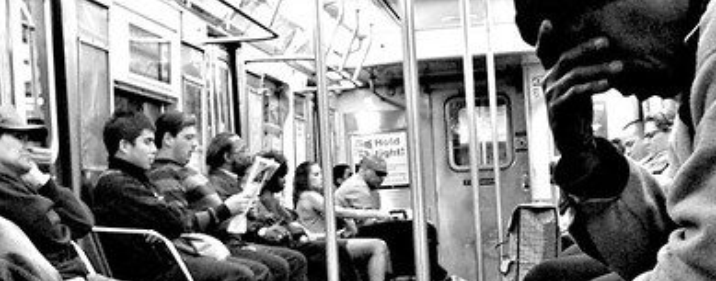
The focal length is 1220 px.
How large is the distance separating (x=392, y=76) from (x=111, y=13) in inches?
288

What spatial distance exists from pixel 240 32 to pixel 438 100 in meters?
4.86

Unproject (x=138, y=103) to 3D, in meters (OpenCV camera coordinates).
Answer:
(-1.24, -0.21, 6.87)

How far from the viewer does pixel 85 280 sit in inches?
155

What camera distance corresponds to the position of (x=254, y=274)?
18.2 ft

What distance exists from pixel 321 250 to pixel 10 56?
2.70 meters

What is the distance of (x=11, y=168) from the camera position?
4237 millimetres

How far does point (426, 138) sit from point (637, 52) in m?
12.0

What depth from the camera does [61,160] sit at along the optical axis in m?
5.74

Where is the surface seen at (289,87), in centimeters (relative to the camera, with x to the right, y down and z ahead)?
(-60, -47, 1067)

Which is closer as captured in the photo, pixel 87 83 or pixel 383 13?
pixel 87 83

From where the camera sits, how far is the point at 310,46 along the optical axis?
37.0 ft

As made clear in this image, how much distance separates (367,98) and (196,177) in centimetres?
756

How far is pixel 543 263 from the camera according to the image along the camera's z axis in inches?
108

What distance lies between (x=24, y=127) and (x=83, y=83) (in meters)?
1.75

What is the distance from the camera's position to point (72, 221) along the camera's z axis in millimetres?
4415

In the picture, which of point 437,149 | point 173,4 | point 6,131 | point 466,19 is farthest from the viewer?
point 437,149

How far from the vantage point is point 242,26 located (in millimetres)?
8997

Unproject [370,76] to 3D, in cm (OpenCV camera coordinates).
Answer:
(14, -70, 1318)

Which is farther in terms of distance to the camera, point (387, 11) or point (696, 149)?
point (387, 11)

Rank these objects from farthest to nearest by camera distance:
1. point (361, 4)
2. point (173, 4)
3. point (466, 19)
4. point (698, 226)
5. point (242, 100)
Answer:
1. point (361, 4)
2. point (242, 100)
3. point (173, 4)
4. point (466, 19)
5. point (698, 226)

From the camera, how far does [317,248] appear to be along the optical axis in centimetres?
731

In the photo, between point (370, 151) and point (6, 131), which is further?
point (370, 151)
